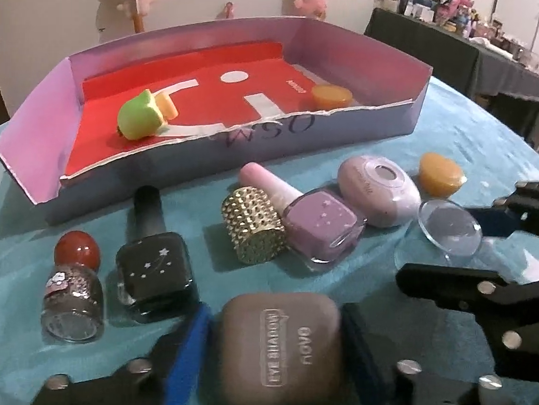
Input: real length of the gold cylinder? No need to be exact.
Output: It's 4 cm long.
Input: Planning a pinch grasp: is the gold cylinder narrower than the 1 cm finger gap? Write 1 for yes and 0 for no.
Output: 0
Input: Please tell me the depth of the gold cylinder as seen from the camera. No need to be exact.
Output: 13 cm.
